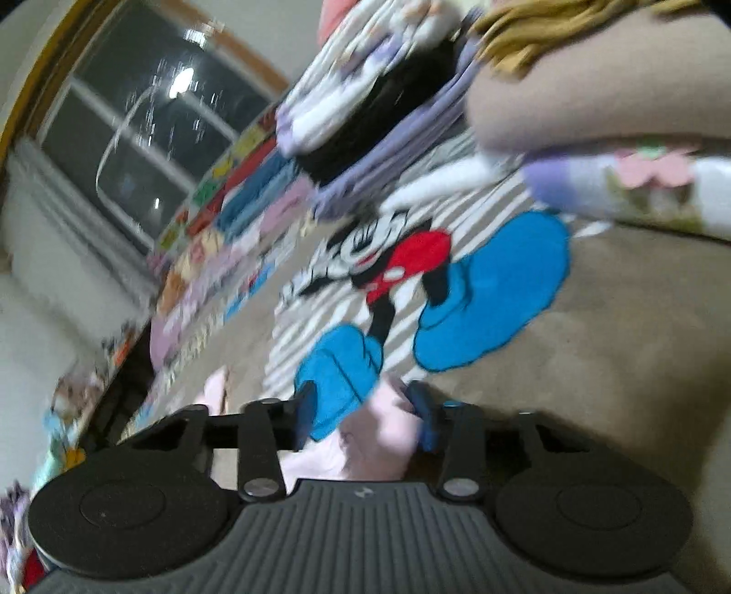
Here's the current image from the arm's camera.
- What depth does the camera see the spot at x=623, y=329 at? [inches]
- I'd say 3.3 in.
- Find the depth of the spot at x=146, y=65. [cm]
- 119.9 cm or so.
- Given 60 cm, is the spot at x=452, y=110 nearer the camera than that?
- Yes.
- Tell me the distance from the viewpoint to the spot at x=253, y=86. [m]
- Estimated at 1.368 m.
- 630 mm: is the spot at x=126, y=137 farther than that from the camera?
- Yes.
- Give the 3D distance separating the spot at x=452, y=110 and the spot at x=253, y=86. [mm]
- About 1604 mm apart.
